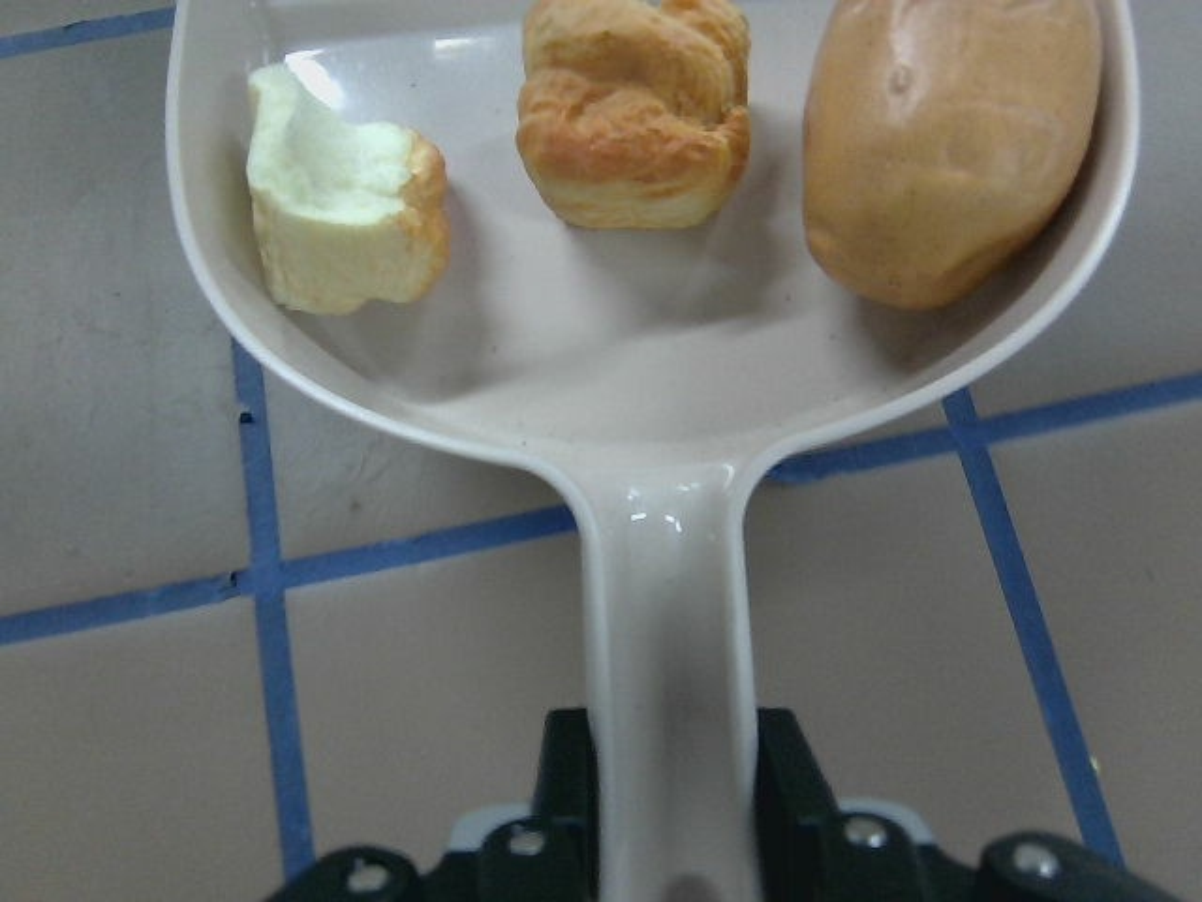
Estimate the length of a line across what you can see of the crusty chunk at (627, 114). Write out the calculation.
Actual size ≈ 5.9 cm
Opposite edges: (517, 114), (748, 114)
Apparent size = 748 - 517 = 231 px
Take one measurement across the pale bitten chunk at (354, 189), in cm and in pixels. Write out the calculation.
Actual size ≈ 4.7 cm
Opposite edges: (248, 189), (446, 189)
Apparent size = 446 - 248 = 198 px
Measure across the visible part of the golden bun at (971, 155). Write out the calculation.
Actual size ≈ 6.0 cm
Opposite edges: (804, 155), (1086, 155)
Apparent size = 1086 - 804 = 282 px
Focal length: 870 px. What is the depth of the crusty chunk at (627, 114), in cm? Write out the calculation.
Distance from the camera = focal length × actual size / apparent size = 870 × 5.9 / 231 = 22.2 cm
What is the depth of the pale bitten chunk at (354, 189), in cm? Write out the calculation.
Distance from the camera = focal length × actual size / apparent size = 870 × 4.7 / 198 = 20.7 cm
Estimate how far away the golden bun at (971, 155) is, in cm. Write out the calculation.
Distance from the camera = focal length × actual size / apparent size = 870 × 6.0 / 282 = 18.5 cm
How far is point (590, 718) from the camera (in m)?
0.150
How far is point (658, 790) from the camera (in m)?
0.144
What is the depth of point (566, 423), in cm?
22.0
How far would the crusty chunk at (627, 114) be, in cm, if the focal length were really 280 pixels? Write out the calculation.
Distance from the camera = focal length × actual size / apparent size = 280 × 5.9 / 231 = 7.2 cm
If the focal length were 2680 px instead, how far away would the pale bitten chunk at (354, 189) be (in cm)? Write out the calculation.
Distance from the camera = focal length × actual size / apparent size = 2680 × 4.7 / 198 = 63.6 cm
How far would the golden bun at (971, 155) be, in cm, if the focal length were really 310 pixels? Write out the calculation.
Distance from the camera = focal length × actual size / apparent size = 310 × 6.0 / 282 = 6.6 cm
